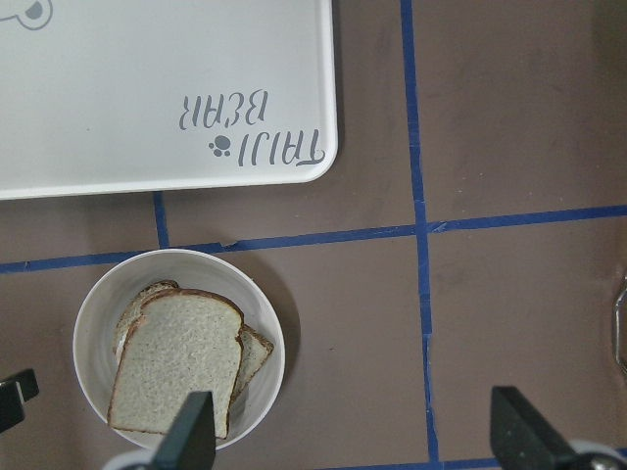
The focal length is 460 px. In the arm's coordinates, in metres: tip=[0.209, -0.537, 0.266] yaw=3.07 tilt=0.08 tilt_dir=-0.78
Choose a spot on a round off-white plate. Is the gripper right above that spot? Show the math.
Round off-white plate: at (98, 314)
Spot straight below the gripper: (347, 278)
Gap right in the image: about -0.236 m
Gap up in the image: about -0.030 m
Image right, in the arm's axes = (cos(yaw), sin(yaw)) = (cos(3.07), sin(3.07)) = (-0.997, 0.072)
Image up, in the arm's axes = (-sin(yaw), cos(yaw)) = (-0.072, -0.997)
Move = gap right * image right + gap up * image up = -0.236 * (-0.997, 0.072) + (-0.030) * (-0.072, -0.997) = (0.237, 0.013) m
Target = tip + move = (0.209, -0.537) + (0.237, 0.013) = (0.446, -0.524) m
Distance to move = sqrt(0.237^2 + 0.013^2) = 0.237 m
Lined up (within 0.02 m)? 0.237 >= 0.02, so no
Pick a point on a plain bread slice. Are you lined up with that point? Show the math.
Plain bread slice: at (176, 367)
Spot straight below the gripper: (347, 278)
Gap right in the image: about -0.153 m
Gap up in the image: about -0.072 m
Image right, in the arm's axes = (cos(yaw), sin(yaw)) = (cos(3.07), sin(3.07)) = (-0.997, 0.072)
Image up, in the arm's axes = (-sin(yaw), cos(yaw)) = (-0.072, -0.997)
Move = gap right * image right + gap up * image up = -0.153 * (-0.997, 0.072) + (-0.072) * (-0.072, -0.997) = (0.158, 0.061) m
Target = tip + move = (0.209, -0.537) + (0.158, 0.061) = (0.367, -0.476) m
Distance to move = sqrt(0.158^2 + 0.061^2) = 0.169 m
Lined up (within 0.02 m)? 0.169 >= 0.02, so no
